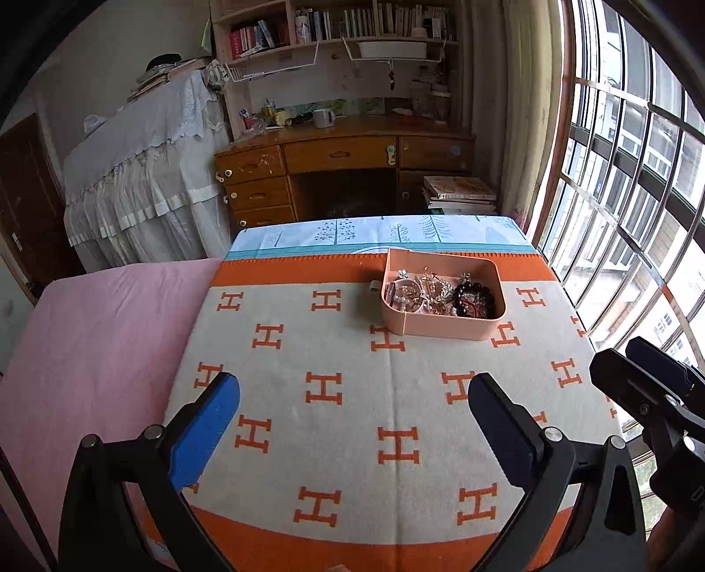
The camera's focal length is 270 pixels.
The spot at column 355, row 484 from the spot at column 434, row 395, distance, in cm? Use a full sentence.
The straight-line distance between the spot at column 355, row 484 and the spot at column 434, row 395 is 14.1cm.
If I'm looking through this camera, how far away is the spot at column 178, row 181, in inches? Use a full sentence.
The camera is separated from the spot at column 178, row 181 by 39.9in.
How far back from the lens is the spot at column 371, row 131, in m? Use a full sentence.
The estimated depth of the spot at column 371, row 131 from the camera is 0.971m.
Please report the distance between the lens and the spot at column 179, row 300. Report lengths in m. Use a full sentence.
From the viewpoint of this photo, the spot at column 179, row 300 is 0.634m away.
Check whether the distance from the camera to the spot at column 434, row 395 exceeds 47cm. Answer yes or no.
No
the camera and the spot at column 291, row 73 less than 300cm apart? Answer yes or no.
Yes
